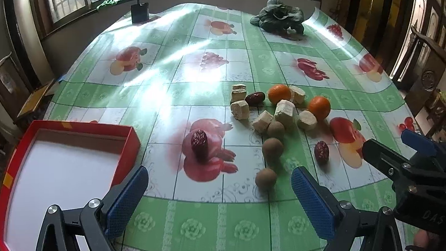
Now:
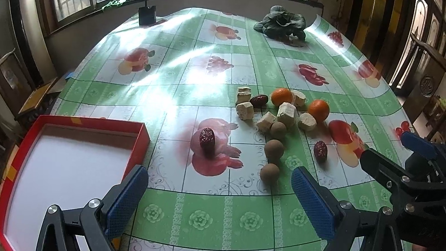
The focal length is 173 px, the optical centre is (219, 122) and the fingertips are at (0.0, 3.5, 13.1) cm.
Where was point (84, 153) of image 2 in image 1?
[75, 158]
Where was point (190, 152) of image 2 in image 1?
[182, 156]
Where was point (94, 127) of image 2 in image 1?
[85, 131]
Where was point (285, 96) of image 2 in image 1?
[283, 93]
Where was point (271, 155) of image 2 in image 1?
[269, 153]
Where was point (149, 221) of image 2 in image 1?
[140, 230]
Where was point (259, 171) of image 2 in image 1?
[255, 176]
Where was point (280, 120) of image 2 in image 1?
[278, 119]
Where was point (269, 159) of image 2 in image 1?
[266, 161]
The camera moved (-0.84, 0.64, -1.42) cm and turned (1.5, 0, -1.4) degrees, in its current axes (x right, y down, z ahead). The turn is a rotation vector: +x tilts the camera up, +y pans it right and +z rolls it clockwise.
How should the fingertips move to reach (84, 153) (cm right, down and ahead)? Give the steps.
Match in image 1: (75, 158)
Lens distortion: too large to triangulate
Depth ~ 17.9 cm
Right of the camera ~ -18.3 cm
Down from the camera ~ 4.2 cm
Offset = (right, down, depth) - fingertips = (-18.3, 4.2, 17.9) - (0.0, 3.5, 13.1) = (-18.3, 0.7, 4.8) cm
Would closing now pinch that exact spot? no
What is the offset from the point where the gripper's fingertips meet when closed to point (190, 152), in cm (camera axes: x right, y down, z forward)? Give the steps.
Match in image 1: (182, 156)
Lens distortion: small
Corrected for the turn = (182, 156) rotated by (-1.5, 0, 1.4) degrees = (181, 160)
Shift in x = 181 - 190 = -9 px, too small to triangulate
Depth ~ 19.8 cm
Right of the camera = (x - centre x) * depth / focal length = (190 - 219) * 19.8 / 173 = -3.3 cm
Down from the camera = (y - centre y) * depth / focal length = (152 - 122) * 19.8 / 173 = 3.4 cm
Offset = (right, down, depth) - fingertips = (-3.3, 3.4, 19.8) - (0.0, 3.5, 13.1) = (-3.3, -0.1, 6.7) cm
Would closing now pinch that exact spot? no
